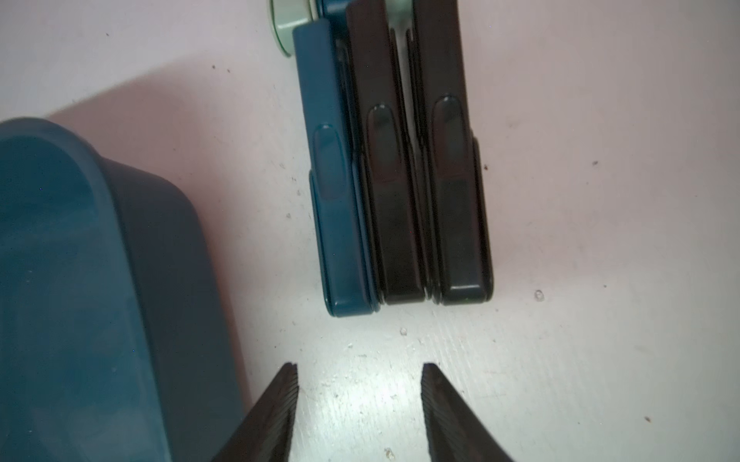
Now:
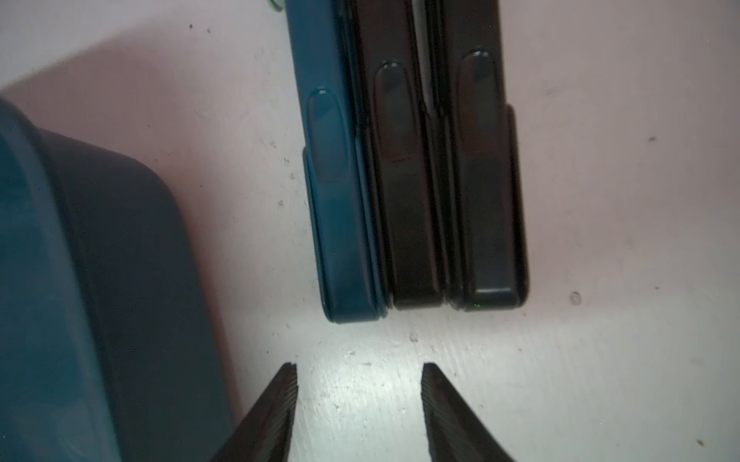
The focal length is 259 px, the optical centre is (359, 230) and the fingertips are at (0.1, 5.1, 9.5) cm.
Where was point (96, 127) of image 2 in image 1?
[129, 150]
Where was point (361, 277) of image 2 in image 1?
[357, 277]
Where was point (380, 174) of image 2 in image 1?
[372, 192]
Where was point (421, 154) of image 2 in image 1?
[405, 176]
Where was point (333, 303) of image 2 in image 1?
[334, 301]
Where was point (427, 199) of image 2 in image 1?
[410, 212]
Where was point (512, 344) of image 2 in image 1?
[487, 336]
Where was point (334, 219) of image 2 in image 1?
[335, 229]
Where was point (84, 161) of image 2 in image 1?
[135, 183]
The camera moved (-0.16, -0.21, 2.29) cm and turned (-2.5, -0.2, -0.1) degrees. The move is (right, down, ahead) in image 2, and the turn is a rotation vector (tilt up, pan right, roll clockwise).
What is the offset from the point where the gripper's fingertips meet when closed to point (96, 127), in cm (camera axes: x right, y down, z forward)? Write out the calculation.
In image 1: (129, 150)
Lens distortion: small
With the camera's turn undone = (129, 150) rotated by (2.5, 0.2, 0.1) degrees = (127, 137)
Disparity in x = 127 - 96 = 31 px
Pixels from centre = 127 - 359 = -232 px
Depth = (focal length × move right - pixels from centre × move ahead) / disparity = (259 × (-0.16) - (-232) × 2.29) / 31 = (-41.44 - (-531.28)) / 31 = 489.84 / 31 = 15.8 cm
Right of the camera ≈ -16.1 cm
Down from the camera ≈ -5.9 cm
Offset = (right, down, depth) - fingertips = (-16.1, -5.9, 15.8) - (0.1, 5.1, 9.5) = (-16.2, -11.0, 6.3) cm
Is that point where the fingertips would close? no
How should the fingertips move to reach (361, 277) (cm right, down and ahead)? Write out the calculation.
In image 1: (357, 277)
Lens distortion: small
With the camera's turn undone = (357, 277) rotated by (2.5, 0.2, 0.1) degrees = (358, 265)
Disparity in y = 265 - 277 = -12 px
Pixels from centre = 265 - 230 = 35 px
Depth = (focal length × move down - pixels from centre × move ahead) / disparity = (259 × (-0.21) - 35 × 2.29) / (-12) = (-54.39 - 80.15) / (-12) = -134.54 / (-12) = 11.2 cm
Right of the camera = (x - centre x) × depth / focal length = (361 - 359) × 11.2 / 259 = 0.1 cm
Down from the camera = (y - centre y) × depth / focal length = (277 - 230) × 11.2 / 259 = 2.0 cm
Offset = (right, down, depth) - fingertips = (0.1, 2.0, 11.2) - (0.1, 5.1, 9.5) = (0.0, -3.1, 1.7) cm
Is that point where the fingertips would close? no
